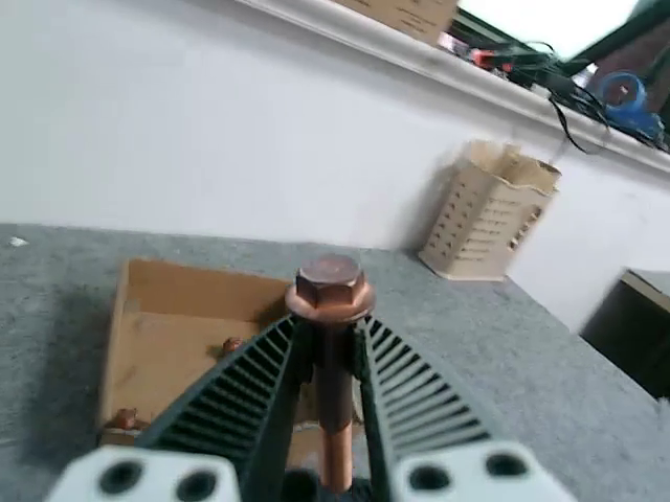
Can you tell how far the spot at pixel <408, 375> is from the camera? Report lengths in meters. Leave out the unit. 0.100
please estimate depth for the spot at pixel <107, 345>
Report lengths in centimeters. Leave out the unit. 35.4
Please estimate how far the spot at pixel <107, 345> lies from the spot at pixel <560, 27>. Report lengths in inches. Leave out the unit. 43.9
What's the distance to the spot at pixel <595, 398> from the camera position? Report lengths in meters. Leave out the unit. 0.587
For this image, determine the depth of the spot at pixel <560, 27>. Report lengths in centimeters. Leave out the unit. 104.7
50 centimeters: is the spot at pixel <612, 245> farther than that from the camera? yep
